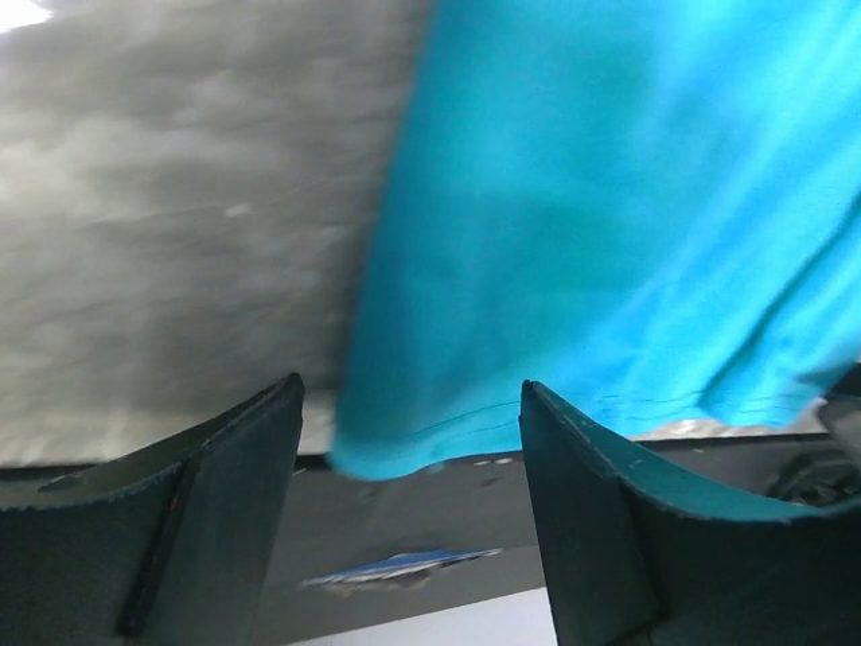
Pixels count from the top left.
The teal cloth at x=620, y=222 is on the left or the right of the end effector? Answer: Right
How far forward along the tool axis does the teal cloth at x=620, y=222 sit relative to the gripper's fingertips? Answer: Approx. 1.6 inches
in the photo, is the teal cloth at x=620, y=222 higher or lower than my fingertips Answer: Higher
